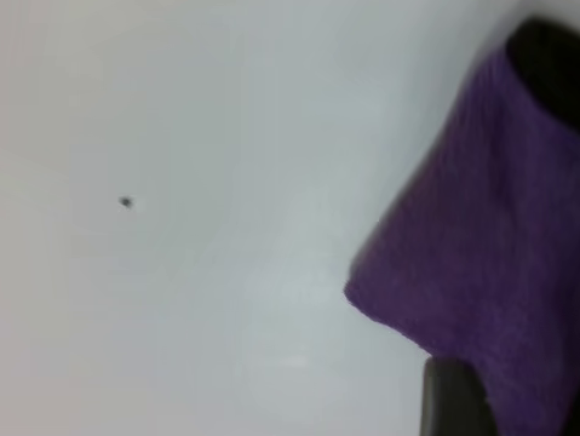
Need to know how much deeper the point at (331, 342) is than the point at (331, 107). Round it.
4 cm
In this picture, how far from the camera is the rag at (532, 275)? Round it.
26 cm
At what distance from the camera does the point at (170, 170) appear? Round it.
27 cm
Please report the distance between the lens and the point at (142, 236). Round it.
29 cm
Please report the distance between the lens and the point at (21, 385). Round it.
33 cm
how about the point at (561, 161), is it farther than 57 cm from the camera
True or false?
false
